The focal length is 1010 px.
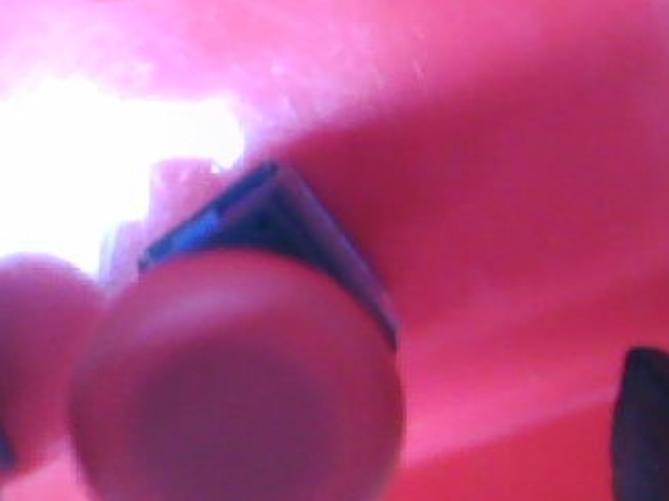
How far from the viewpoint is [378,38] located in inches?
7.14

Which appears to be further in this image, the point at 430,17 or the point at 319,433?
the point at 430,17

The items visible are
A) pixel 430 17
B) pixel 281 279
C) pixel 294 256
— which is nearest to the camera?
pixel 281 279

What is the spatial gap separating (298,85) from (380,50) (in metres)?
0.016

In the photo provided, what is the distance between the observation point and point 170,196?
186 mm

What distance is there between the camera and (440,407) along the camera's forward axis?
19.5 cm

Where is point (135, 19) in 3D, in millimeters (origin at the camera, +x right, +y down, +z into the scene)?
(-36, -42, 180)

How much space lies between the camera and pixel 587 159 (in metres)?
0.186

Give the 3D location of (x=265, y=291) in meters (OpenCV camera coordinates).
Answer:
(-0.008, 0.005, 0.112)

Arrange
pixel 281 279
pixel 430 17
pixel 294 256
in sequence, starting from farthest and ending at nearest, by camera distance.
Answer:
pixel 430 17
pixel 294 256
pixel 281 279

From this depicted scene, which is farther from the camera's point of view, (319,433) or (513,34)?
(513,34)

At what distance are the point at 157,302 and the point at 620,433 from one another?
5.3cm

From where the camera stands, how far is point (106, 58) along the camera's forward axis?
0.594 ft

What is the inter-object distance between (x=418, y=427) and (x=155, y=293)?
0.306 ft

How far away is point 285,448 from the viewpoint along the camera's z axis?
4.58 inches

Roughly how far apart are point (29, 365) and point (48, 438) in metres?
0.015

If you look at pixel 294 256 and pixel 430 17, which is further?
pixel 430 17

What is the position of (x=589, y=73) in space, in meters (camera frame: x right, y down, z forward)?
(0.046, -0.032, 0.183)

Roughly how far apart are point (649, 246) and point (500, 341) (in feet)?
0.105

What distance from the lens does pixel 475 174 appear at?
18.7 centimetres

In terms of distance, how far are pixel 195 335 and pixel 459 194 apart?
0.282 feet

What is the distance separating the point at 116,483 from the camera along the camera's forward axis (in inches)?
4.68

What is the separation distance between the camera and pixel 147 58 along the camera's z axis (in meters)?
0.181
